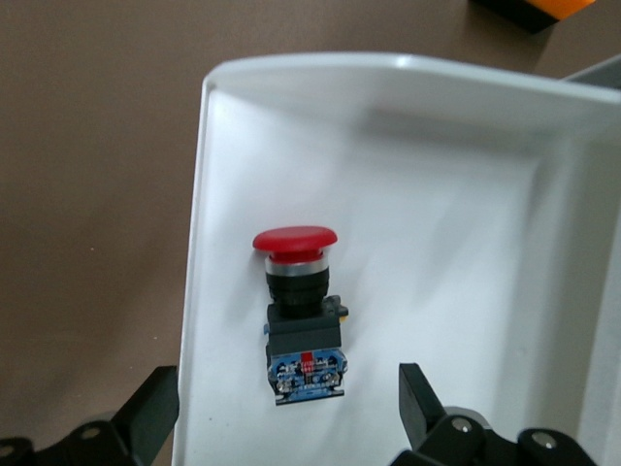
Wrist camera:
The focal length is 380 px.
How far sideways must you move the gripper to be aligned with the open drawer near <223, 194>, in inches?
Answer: 1.4 to the left
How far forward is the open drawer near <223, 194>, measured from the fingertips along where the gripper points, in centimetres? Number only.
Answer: 4.2
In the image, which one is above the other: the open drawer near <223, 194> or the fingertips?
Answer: the open drawer near <223, 194>
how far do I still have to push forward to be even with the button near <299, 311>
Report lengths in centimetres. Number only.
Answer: 3.0
